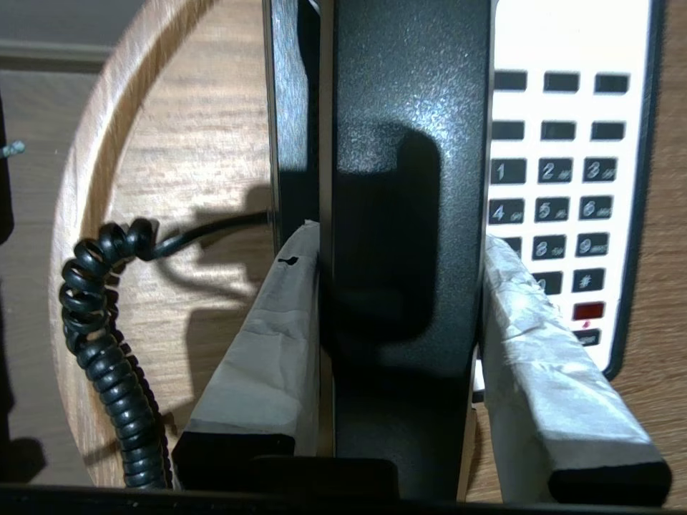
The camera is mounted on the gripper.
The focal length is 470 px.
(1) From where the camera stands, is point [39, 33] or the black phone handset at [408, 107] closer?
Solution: I'd say the black phone handset at [408, 107].
